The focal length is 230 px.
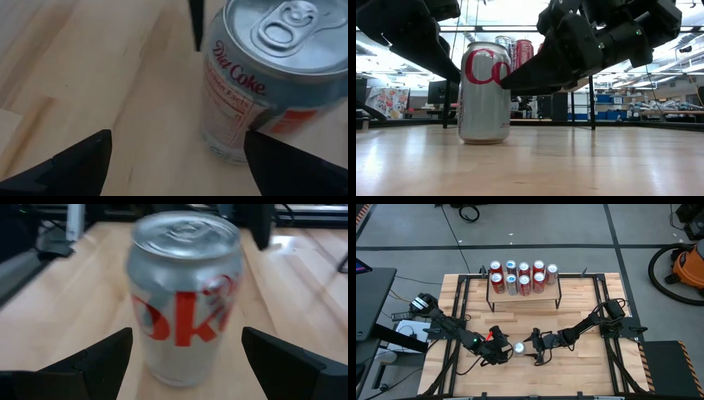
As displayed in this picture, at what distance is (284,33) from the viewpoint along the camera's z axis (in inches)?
3.76

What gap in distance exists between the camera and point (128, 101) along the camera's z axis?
0.216 meters

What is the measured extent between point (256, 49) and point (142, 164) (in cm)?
13.4

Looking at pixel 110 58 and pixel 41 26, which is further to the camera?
pixel 41 26

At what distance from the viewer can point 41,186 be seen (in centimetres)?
5.4

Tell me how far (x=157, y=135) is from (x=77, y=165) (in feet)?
0.432

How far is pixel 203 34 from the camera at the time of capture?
0.150 m

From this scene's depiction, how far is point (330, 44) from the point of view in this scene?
3.60 inches

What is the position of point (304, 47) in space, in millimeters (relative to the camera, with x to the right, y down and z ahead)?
(51, -20, 93)

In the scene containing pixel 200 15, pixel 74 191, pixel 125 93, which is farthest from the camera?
pixel 125 93

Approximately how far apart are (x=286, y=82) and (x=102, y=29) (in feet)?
0.735

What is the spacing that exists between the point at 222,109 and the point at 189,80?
10.6cm

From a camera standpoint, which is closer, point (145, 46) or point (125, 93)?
point (125, 93)

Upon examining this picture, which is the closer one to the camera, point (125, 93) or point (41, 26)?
point (125, 93)

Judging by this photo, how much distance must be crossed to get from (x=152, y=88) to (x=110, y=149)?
124mm

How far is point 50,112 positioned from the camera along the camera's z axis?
21.5cm

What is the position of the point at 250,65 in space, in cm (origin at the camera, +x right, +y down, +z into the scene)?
(3.0, -1.3, 9.3)

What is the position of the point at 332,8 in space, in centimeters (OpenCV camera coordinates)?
(6.5, -3.7, 9.8)

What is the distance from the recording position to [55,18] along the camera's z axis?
0.275 metres

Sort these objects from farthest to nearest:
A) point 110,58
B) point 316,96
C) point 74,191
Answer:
point 110,58
point 316,96
point 74,191

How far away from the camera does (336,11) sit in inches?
3.83

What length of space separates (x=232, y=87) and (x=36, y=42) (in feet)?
0.827

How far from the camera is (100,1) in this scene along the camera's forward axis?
28.2 centimetres
